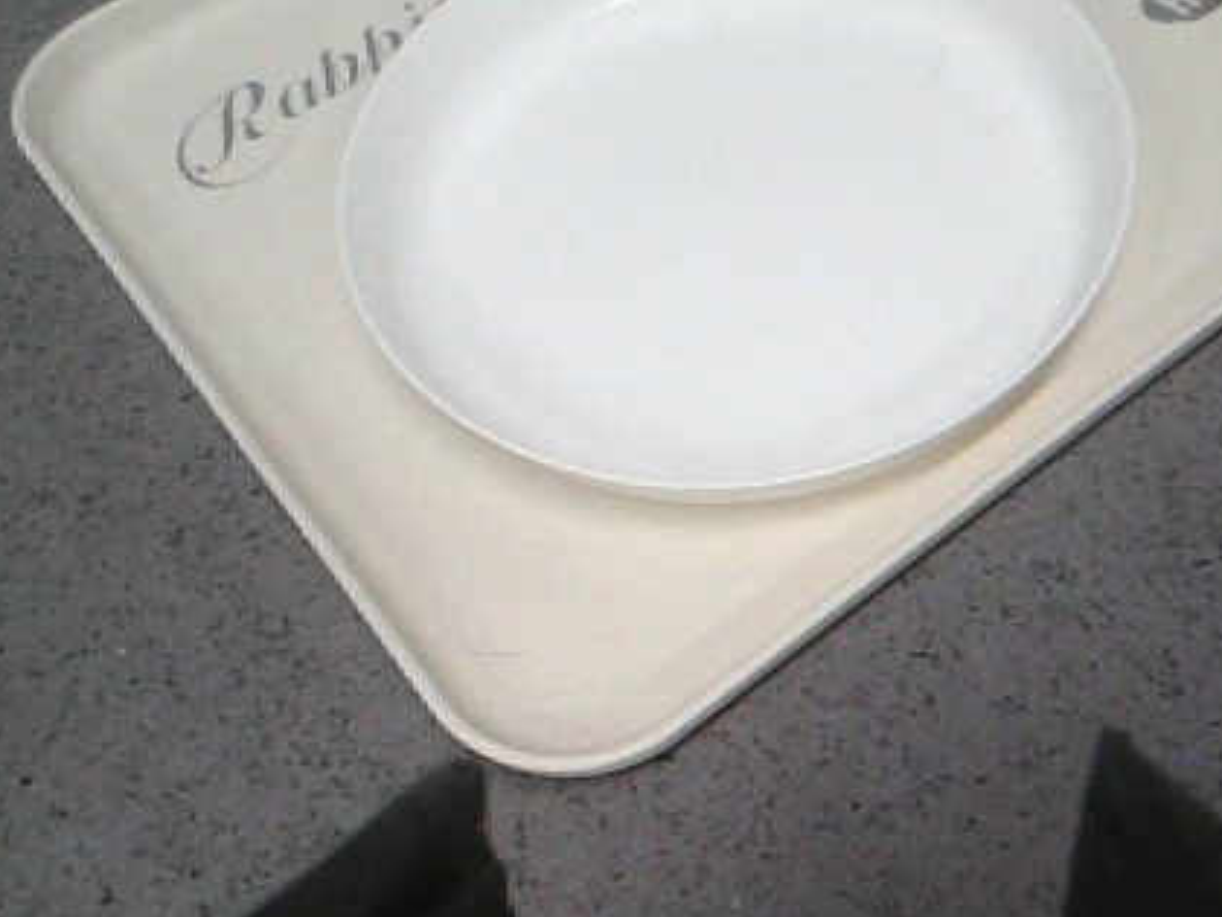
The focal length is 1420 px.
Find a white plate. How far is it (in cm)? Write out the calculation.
Location: (731, 196)
Edges: (341, 200), (1130, 200)
Apparent size = 1130 − 341 = 789 px
Physical size ≈ 18.1 cm
Distance from the camera = focal length × physical size / apparent size = 1420 × 18.1 / 789 = 32.6 cm
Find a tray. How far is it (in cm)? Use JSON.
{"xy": [571, 624], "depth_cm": 29.4}
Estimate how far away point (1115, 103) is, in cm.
33.3
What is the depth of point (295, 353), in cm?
33.5
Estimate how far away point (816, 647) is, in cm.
28.9
